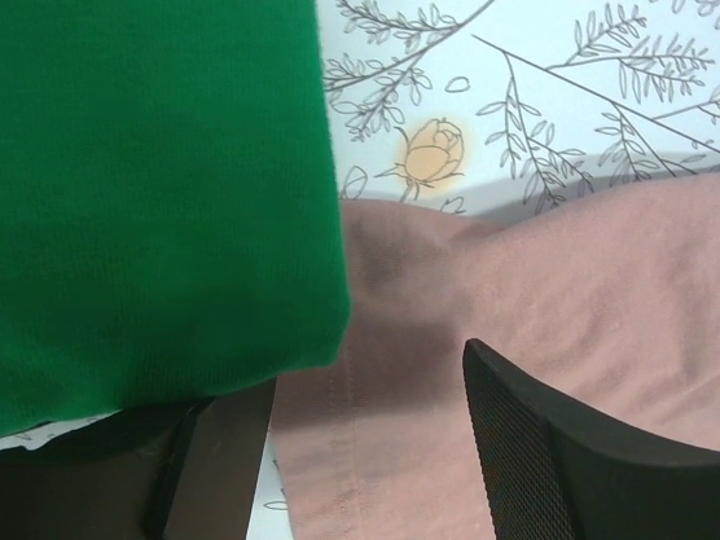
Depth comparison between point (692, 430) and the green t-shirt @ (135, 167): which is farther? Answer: point (692, 430)
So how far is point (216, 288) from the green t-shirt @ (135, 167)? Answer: 2.2 centimetres
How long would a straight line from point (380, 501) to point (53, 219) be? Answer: 15.2 centimetres
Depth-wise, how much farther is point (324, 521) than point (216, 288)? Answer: 9.7 centimetres
